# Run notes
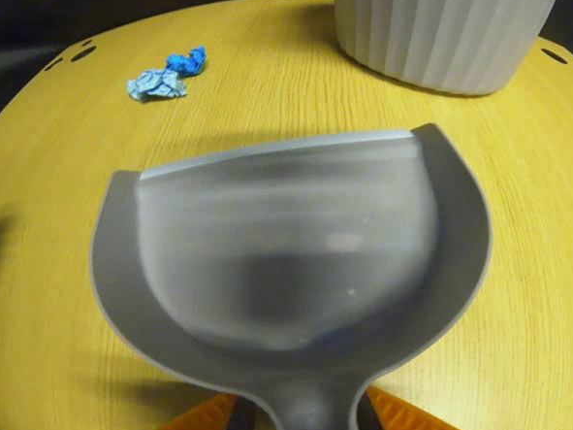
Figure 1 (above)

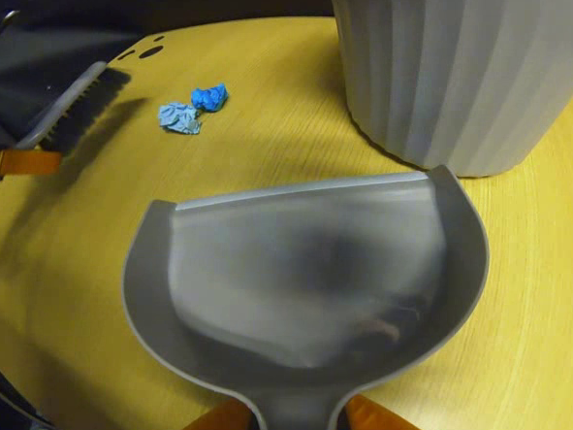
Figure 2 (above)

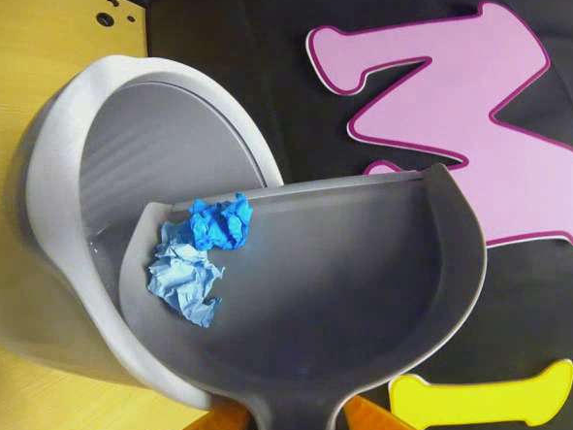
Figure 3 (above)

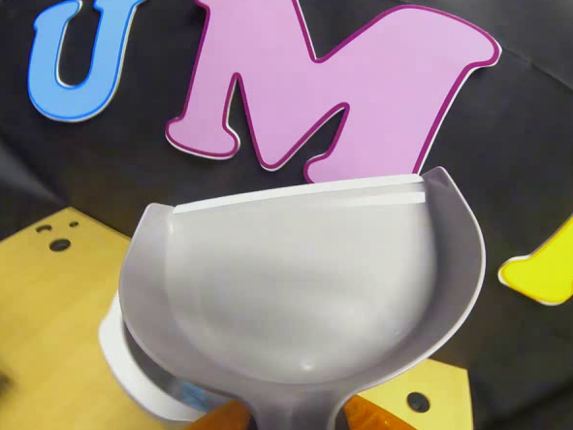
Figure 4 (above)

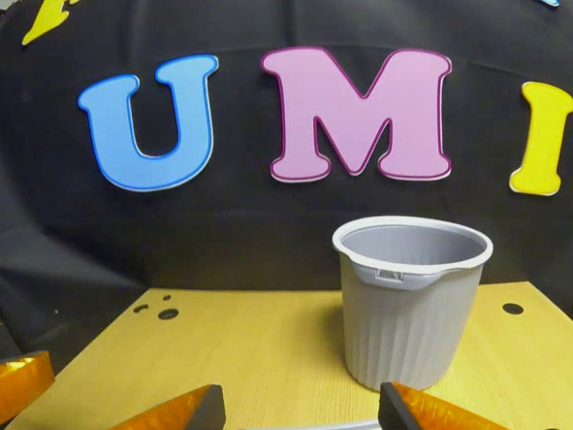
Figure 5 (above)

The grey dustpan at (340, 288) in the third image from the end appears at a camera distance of 166 millimeters.
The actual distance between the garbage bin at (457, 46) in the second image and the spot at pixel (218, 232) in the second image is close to 193 millimeters.
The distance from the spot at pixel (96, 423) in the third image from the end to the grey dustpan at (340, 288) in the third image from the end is 302 millimeters.
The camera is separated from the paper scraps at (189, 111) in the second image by 300 millimeters.
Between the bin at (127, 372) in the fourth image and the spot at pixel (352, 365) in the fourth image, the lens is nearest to the spot at pixel (352, 365) in the fourth image.
